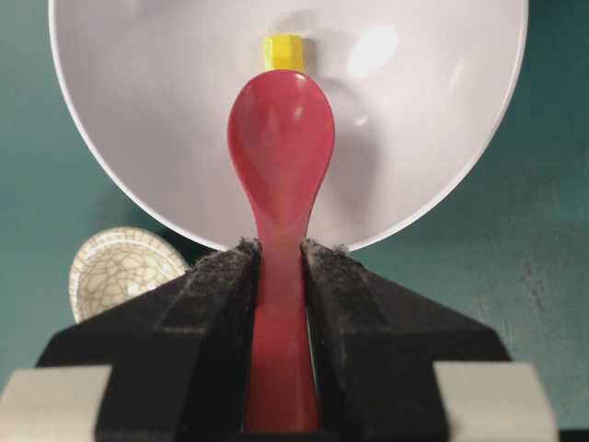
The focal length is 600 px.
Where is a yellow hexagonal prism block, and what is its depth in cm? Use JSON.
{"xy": [283, 52], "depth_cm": 22.2}
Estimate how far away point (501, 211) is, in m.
0.25
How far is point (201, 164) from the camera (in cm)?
22.7
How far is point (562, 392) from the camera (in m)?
0.26
